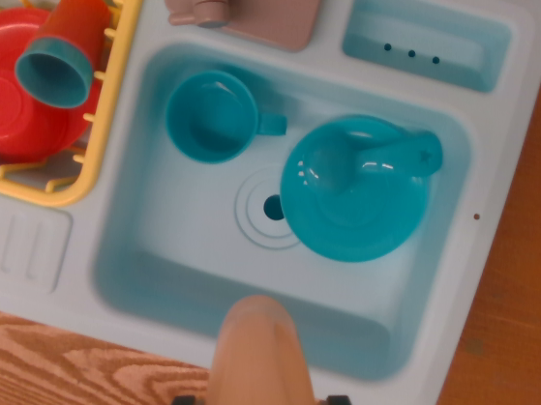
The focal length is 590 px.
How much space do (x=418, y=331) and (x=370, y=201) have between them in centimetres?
9.4

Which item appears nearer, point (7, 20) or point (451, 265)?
point (451, 265)

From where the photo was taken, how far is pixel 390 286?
0.411 m

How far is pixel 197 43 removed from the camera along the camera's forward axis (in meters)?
0.350

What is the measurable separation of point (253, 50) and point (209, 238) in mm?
137

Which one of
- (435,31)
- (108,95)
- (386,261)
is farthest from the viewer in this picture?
(386,261)

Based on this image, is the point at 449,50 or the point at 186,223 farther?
the point at 186,223

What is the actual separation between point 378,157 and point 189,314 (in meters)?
0.162

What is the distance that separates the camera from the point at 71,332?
0.472 metres

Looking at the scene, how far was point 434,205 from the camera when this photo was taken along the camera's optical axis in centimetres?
39.6

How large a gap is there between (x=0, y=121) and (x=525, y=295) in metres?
0.389

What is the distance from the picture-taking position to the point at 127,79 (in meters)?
0.349

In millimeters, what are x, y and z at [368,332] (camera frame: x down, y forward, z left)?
(91, 410, -68)

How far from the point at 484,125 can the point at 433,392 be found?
0.533 feet

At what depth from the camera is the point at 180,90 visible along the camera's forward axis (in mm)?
373

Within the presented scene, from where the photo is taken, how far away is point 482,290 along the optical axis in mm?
457

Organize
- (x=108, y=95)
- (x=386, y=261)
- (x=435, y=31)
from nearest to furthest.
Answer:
1. (x=108, y=95)
2. (x=435, y=31)
3. (x=386, y=261)

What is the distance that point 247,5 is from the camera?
0.331 m

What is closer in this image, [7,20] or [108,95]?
[108,95]

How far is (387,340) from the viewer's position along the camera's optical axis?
1.320 ft

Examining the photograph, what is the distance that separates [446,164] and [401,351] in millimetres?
125

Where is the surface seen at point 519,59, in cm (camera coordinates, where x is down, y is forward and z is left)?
(-8.2, 34.7, -14.3)

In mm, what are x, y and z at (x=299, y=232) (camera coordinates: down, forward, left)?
(21, 403, -20)
